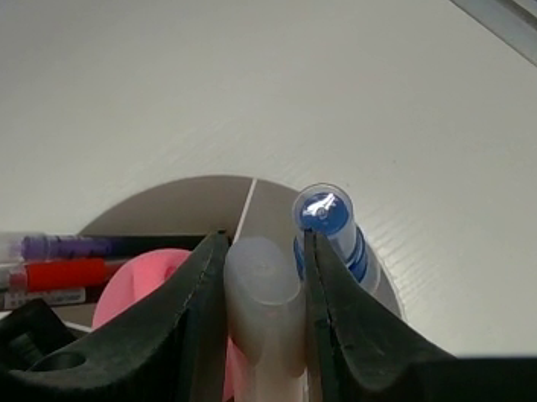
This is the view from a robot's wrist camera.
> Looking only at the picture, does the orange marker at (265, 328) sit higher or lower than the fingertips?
Lower
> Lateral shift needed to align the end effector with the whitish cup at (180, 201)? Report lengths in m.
Left by 0.039 meters
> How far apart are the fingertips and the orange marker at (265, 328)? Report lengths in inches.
Roughly 1.0 inches
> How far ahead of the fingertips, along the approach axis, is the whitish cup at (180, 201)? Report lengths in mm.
Roughly 67 millimeters
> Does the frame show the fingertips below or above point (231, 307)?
Above
